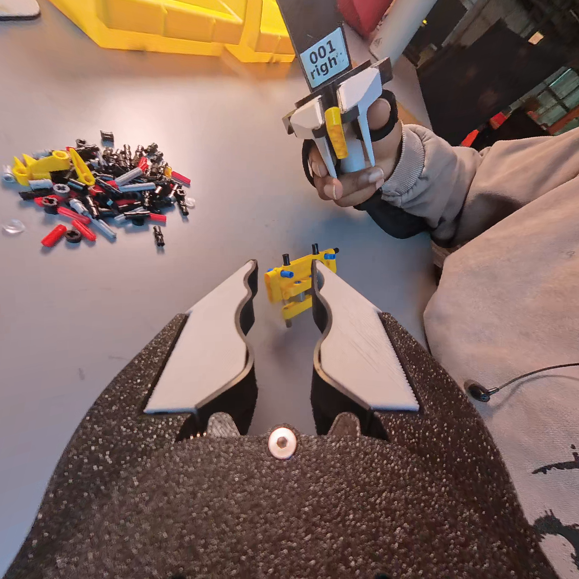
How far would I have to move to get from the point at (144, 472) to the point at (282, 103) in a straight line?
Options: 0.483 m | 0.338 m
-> 0.483 m
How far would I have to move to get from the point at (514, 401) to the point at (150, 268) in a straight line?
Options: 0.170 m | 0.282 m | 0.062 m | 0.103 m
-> 0.282 m
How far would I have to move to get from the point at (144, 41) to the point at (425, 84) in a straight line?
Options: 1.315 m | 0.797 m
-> 1.315 m
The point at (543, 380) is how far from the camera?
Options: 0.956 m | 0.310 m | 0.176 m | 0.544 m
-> 0.176 m
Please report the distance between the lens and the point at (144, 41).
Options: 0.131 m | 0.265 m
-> 0.265 m
